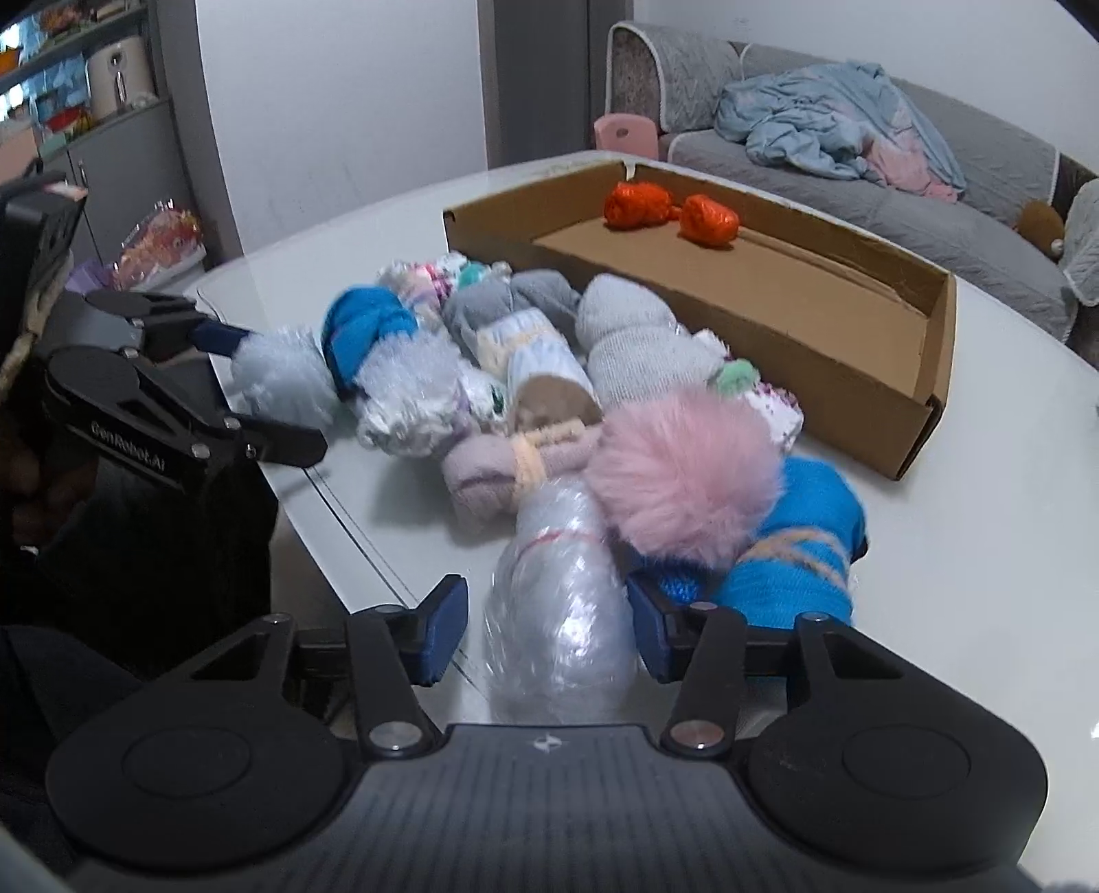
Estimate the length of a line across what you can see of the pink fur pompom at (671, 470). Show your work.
Physical span ≈ 5.6 cm
Edges: (598, 448), (775, 503)
Span in pixels = √((775 − 598)² + (503 − 448)²) = 185 px
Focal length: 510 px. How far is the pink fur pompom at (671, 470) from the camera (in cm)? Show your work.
Depth = focal length × physical span ÷ span in pixels = 510 × 5.6 ÷ 185 = 15.4 cm
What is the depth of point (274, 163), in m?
1.00
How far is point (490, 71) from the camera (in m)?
1.28
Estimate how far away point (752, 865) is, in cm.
3.4
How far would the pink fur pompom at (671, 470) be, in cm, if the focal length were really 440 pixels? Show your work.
Depth = focal length × physical span ÷ span in pixels = 440 × 5.6 ÷ 185 = 13.3 cm
